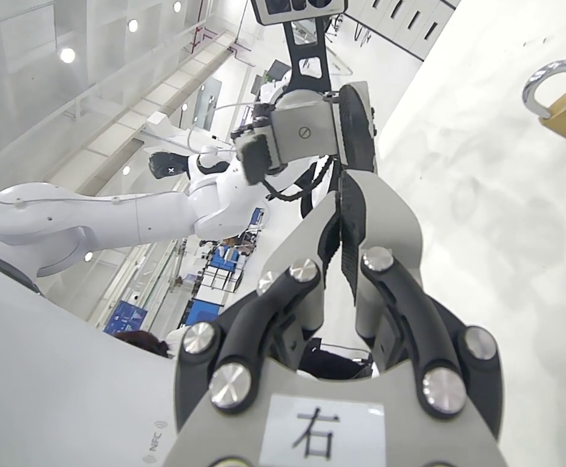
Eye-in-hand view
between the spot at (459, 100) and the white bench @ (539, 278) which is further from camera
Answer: the spot at (459, 100)
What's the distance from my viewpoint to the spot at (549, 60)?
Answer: 7.2 inches
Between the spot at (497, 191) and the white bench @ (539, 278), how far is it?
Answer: 3.3 inches
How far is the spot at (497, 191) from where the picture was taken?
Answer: 8.5 inches
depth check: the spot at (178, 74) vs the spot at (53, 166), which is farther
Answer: the spot at (178, 74)
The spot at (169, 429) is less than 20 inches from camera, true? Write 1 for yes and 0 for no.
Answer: 1
